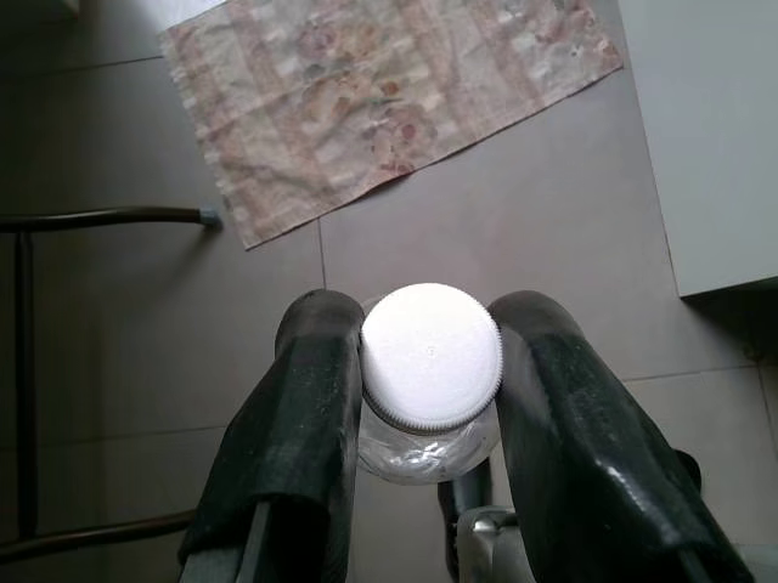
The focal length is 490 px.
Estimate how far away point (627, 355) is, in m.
0.675
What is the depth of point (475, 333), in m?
0.090
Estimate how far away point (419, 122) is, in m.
0.726
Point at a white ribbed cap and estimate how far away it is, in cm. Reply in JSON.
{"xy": [430, 340], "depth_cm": 8.9}
